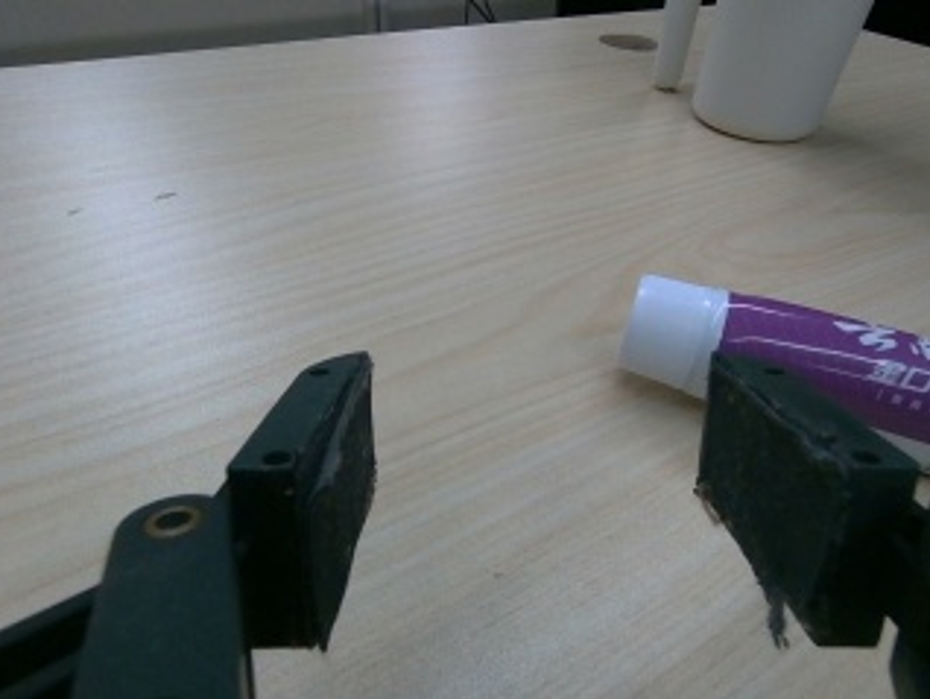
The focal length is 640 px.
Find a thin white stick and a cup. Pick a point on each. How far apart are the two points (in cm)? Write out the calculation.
Thin white stick: pixel (679, 45), depth ≈ 37.8 cm
Cup: pixel (779, 65), depth ≈ 31.3 cm
Gap in the image plane ≈ 5.1 cm
Depth gap = 37.8 - 31.3 = 6.5 cm
Straight-line distance = √(gap in the image plane² + depth gap²) = √(5.1² + 6.5²) = 8.3 cm
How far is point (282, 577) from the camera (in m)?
0.070
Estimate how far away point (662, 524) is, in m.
0.149
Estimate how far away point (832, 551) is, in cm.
6.9
